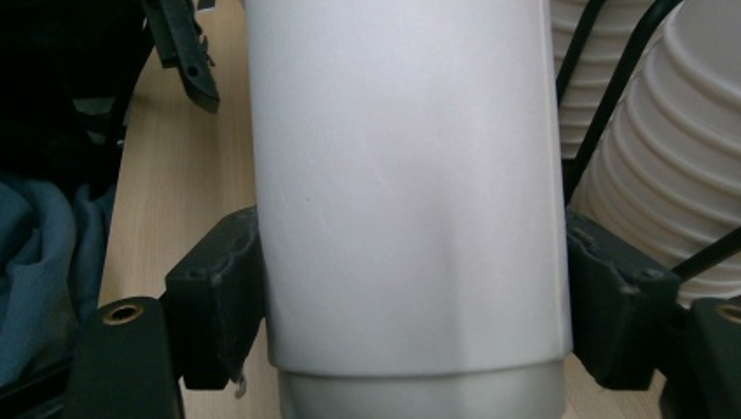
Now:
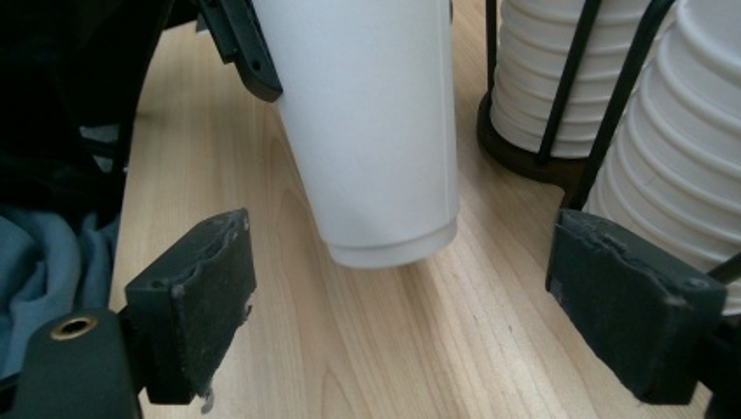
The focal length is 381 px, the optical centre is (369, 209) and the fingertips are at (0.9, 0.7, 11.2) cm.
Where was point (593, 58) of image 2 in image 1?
[587, 66]
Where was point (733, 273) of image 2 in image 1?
[695, 268]
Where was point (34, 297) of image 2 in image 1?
[30, 262]
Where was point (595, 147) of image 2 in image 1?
[581, 150]
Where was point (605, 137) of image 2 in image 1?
[592, 141]
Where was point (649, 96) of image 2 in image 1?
[634, 105]
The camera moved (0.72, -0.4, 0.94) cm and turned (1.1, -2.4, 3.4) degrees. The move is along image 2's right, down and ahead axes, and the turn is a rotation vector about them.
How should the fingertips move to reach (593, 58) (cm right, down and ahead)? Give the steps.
Match in image 1: (587, 66)
Lens distortion: small
Without the rotation = (587, 66) rotated by (-1.1, 2.4, -3.4) degrees = (598, 58)
Shift in x = 598 - 593 = 5 px, too small to triangulate
Depth by eye ≈ 17.4 cm
Right of the camera = (x - centre x) × depth / focal length = (593 - 369) × 17.4 / 381 = 10.2 cm
Down from the camera = (y - centre y) × depth / focal length = (58 - 209) × 17.4 / 381 = -6.9 cm
Offset = (right, down, depth) - fingertips = (10.2, -6.9, 17.4) - (0.9, 0.7, 11.2) = (9.3, -7.6, 6.2) cm
Between the fingers? no
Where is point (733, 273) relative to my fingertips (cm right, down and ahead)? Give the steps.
Match in image 1: (695, 268)
Lens distortion: small
Without the rotation = (695, 268) rotated by (-1.1, 2.4, -3.4) degrees = (728, 257)
Shift in y = 257 - 273 = -16 px
Pixels from centre = 257 - 209 = 48 px
Depth = (focal length × move down - pixels from centre × move ahead) / shift = (381 × (-0.4) - 48 × 0.94) / (-16) = (-152.4 - 45.12) / (-16) = -197.52 / (-16) = 12.3 cm
Right of the camera = (x - centre x) × depth / focal length = (733 - 369) × 12.3 / 381 = 11.8 cm
Down from the camera = (y - centre y) × depth / focal length = (273 - 209) × 12.3 / 381 = 2.1 cm
Offset = (right, down, depth) - fingertips = (11.8, 2.1, 12.3) - (0.9, 0.7, 11.2) = (10.9, 1.4, 1.1) cm
Between the fingers? no
